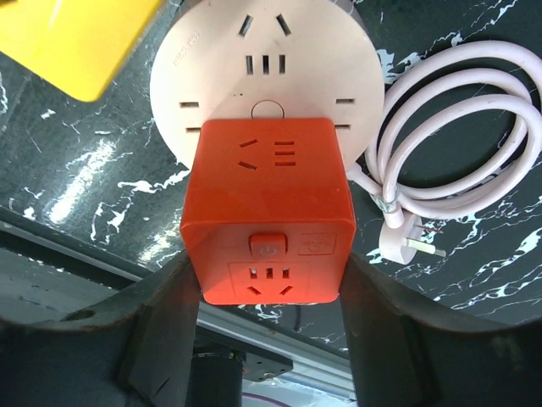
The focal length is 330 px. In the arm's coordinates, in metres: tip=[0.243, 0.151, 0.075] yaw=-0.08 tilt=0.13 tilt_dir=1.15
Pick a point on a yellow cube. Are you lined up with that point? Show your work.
Yellow cube: at (68, 35)
Going straight down, the gripper lands at: (270, 250)
Gap right in the image ~ -0.041 m
Gap up in the image ~ 0.096 m
Image right, in the arm's axes = (cos(yaw), sin(yaw)) = (cos(-0.08), sin(-0.08)) = (0.997, -0.080)
Image up, in the arm's axes = (-sin(yaw), cos(yaw)) = (0.080, 0.997)
Move = gap right * image right + gap up * image up = -0.041 * (0.997, -0.080) + 0.096 * (0.080, 0.997) = (-0.033, 0.099) m
Goal = tip + move = (0.243, 0.151) + (-0.033, 0.099) = (0.210, 0.250) m
Length of the move = sqrt((-0.033)**2 + 0.099**2) = 0.104 m
Lined up (within 0.02 m)? 0.104 >= 0.02, so no
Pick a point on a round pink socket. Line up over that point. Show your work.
Round pink socket: at (255, 51)
Going straight down, the gripper lands at: (270, 250)
Gap right in the image ~ -0.003 m
Gap up in the image ~ 0.076 m
Image right, in the arm's axes = (cos(yaw), sin(yaw)) = (cos(-0.08), sin(-0.08)) = (0.997, -0.080)
Image up, in the arm's axes = (-sin(yaw), cos(yaw)) = (0.080, 0.997)
Move = gap right * image right + gap up * image up = -0.003 * (0.997, -0.080) + 0.076 * (0.080, 0.997) = (0.003, 0.076) m
Goal = tip + move = (0.243, 0.151) + (0.003, 0.076) = (0.246, 0.227) m
Length of the move = sqrt(0.003**2 + 0.076**2) = 0.076 m
Lined up before the move (within 0.02 m)? 0.076 >= 0.02, so no
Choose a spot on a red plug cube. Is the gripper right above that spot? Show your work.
Red plug cube: at (269, 203)
Going straight down, the gripper lands at: (270, 250)
Gap right in the image ~ -0.001 m
Gap up in the image ~ 0.045 m
Image right, in the arm's axes = (cos(yaw), sin(yaw)) = (cos(-0.08), sin(-0.08)) = (0.997, -0.080)
Image up, in the arm's axes = (-sin(yaw), cos(yaw)) = (0.080, 0.997)
Move = gap right * image right + gap up * image up = -0.001 * (0.997, -0.080) + 0.045 * (0.080, 0.997) = (0.003, 0.045) m
Goal = tip + move = (0.243, 0.151) + (0.003, 0.045) = (0.246, 0.196) m
Length of the move = sqrt(0.003**2 + 0.045**2) = 0.045 m
Lined up (within 0.02 m)? 0.045 >= 0.02, so no
